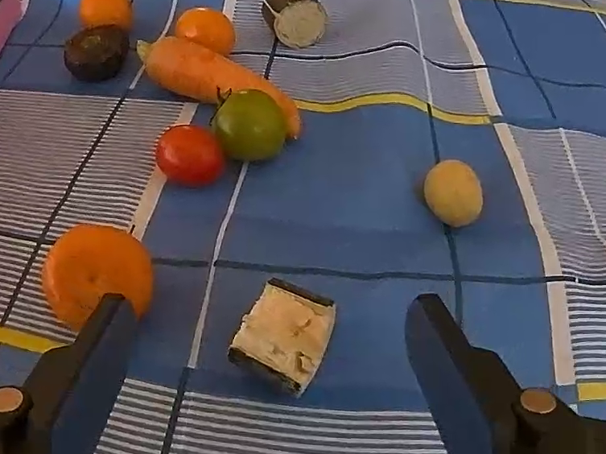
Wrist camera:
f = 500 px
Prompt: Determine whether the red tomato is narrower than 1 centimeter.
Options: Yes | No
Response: No

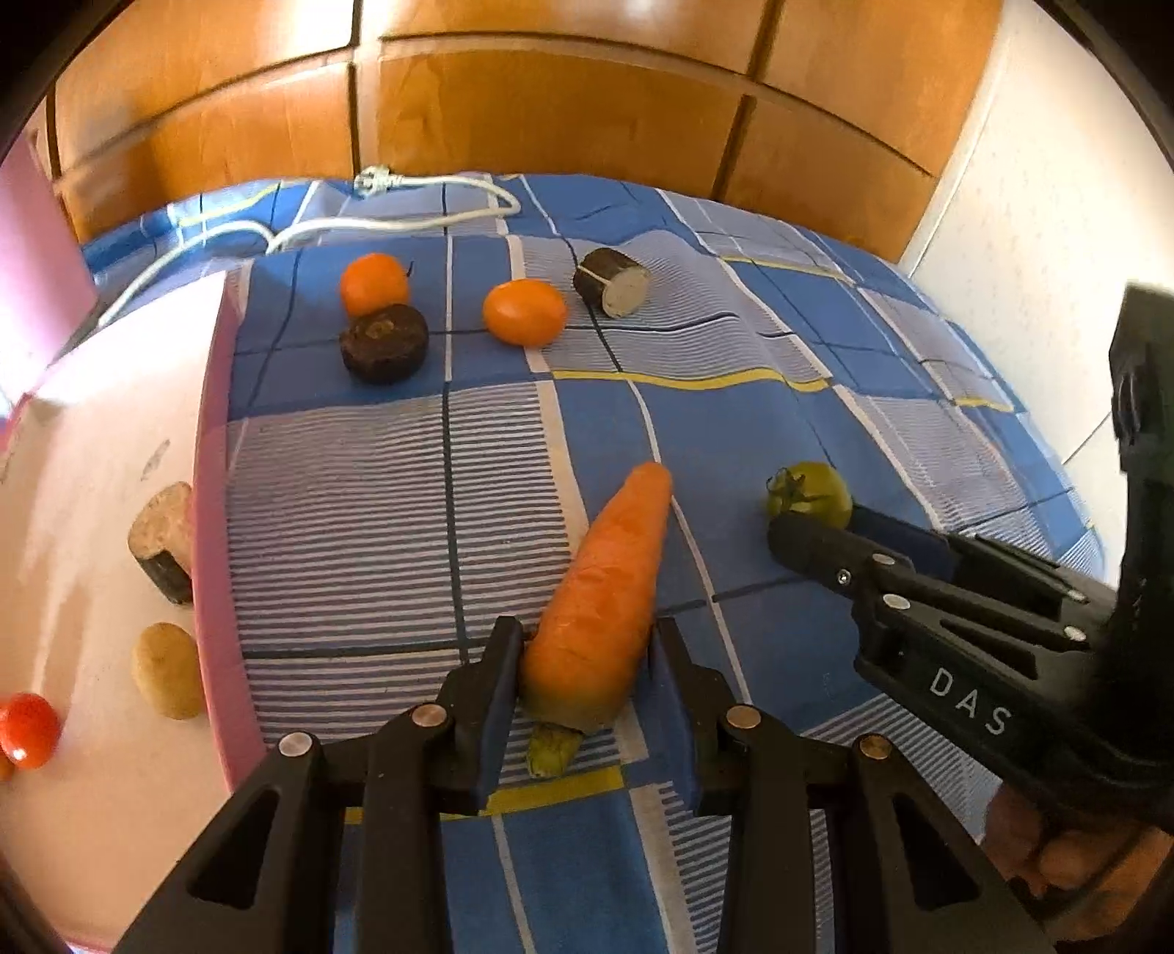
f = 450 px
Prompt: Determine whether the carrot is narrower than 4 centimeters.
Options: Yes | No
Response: Yes

